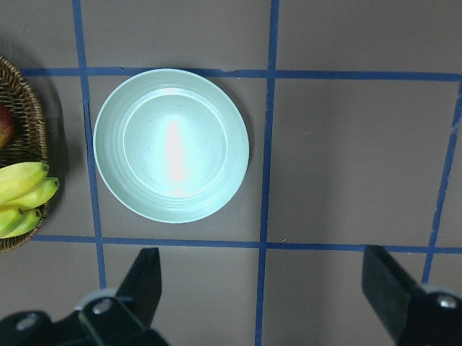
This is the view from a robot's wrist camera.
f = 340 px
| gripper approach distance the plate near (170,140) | 0.291 m |
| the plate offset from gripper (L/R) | left: 0.105 m |
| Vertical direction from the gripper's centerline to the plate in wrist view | up |
